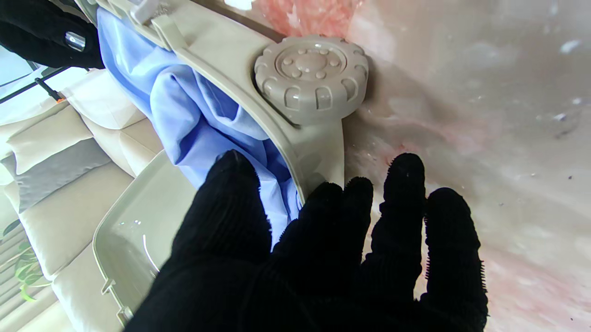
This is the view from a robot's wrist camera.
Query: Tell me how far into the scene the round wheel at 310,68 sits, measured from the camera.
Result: 0.121 meters, roughly.
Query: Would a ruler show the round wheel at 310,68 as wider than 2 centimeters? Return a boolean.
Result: True
